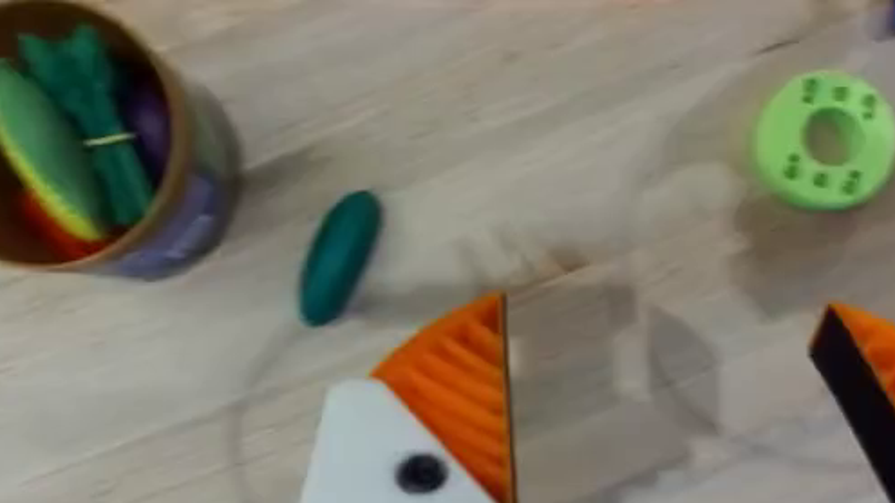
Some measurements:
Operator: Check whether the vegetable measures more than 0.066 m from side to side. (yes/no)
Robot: No.
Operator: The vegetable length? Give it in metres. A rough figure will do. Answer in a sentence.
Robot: The true length of the vegetable, not its pixel size, is 0.09 m.
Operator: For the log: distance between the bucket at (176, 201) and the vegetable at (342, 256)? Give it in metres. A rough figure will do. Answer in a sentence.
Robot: The distance of the bucket from the vegetable is about 0.10 m.
